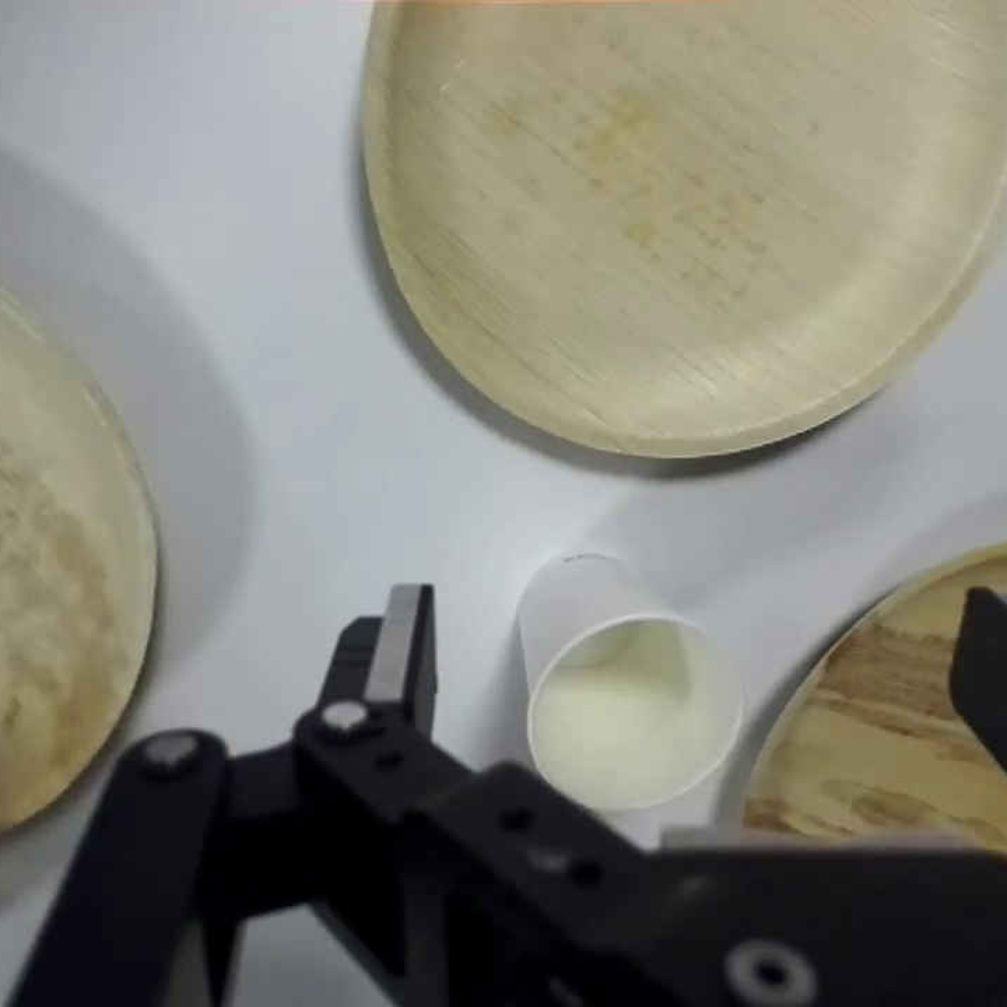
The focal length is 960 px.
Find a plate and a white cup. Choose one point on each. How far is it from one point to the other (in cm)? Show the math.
Plate: at (687, 183), depth: about 36.3 cm
White cup: at (637, 701), depth: about 40.7 cm
Gap across the image: about 20.6 cm
Depth gap = 40.7 - 36.3 = 4.4 cm
Total distance = sqrt(gap across the image^2 + depth gap^2) = sqrt(20.6^2 + 4.4^2) = 21.1 cm
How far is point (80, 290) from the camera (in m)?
0.346
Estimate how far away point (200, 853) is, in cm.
9.1
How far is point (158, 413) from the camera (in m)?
0.364
